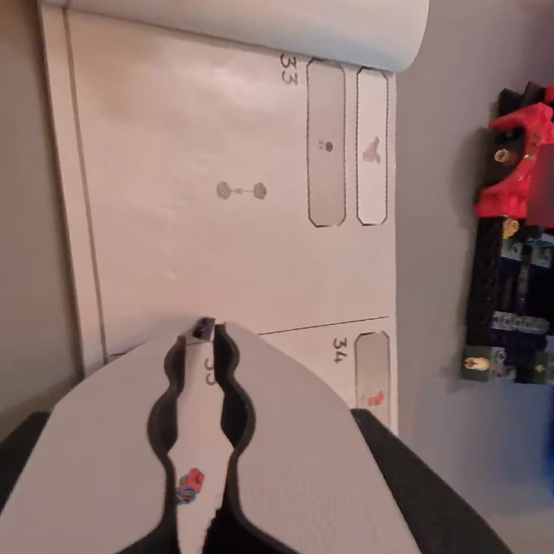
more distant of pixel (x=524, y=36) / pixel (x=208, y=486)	pixel (x=524, y=36)
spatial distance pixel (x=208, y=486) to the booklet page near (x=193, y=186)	9.9 centimetres
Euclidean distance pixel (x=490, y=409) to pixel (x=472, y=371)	3.3 centimetres
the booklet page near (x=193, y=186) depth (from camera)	15.1 centimetres
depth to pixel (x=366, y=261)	19.3 centimetres
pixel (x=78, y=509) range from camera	6.4 centimetres
